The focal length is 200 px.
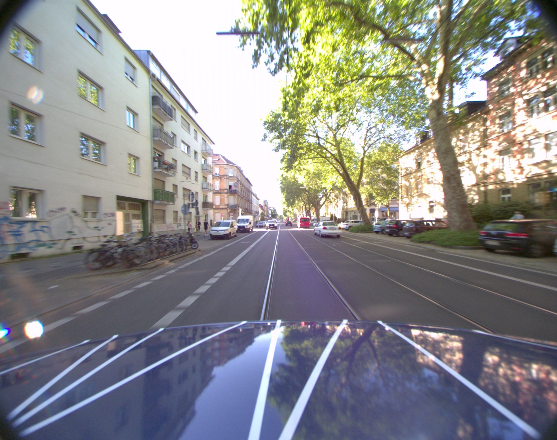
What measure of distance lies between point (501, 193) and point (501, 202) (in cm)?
87

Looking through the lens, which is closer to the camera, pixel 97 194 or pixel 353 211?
pixel 97 194

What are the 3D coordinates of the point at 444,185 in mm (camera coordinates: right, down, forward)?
(9572, -2142, 11337)

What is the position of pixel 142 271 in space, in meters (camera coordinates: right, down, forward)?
(-4.90, 1.78, 7.01)

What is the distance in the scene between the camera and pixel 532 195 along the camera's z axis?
14.9 m

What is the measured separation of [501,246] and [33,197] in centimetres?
2044

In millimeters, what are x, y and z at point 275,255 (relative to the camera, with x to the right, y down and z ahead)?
(-182, 1605, 9557)

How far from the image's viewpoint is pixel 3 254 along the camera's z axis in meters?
7.64

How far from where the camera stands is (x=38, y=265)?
7.99 meters

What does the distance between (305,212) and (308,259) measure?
71.6m

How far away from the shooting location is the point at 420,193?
1166 inches

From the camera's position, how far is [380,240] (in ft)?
51.7

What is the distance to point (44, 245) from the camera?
8.95 meters

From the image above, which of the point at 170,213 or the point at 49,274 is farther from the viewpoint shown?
the point at 170,213

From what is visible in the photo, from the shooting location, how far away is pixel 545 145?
1516cm

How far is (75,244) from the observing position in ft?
33.9

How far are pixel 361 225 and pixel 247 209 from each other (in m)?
43.0

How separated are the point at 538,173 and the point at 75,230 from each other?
1254 inches

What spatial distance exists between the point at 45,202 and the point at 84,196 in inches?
72.2

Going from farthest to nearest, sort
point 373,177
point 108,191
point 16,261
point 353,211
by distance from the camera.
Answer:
point 353,211 > point 373,177 > point 108,191 > point 16,261

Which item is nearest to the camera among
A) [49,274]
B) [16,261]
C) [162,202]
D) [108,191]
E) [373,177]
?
[49,274]

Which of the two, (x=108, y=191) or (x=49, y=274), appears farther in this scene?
(x=108, y=191)

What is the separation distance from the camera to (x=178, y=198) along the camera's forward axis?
68.8ft
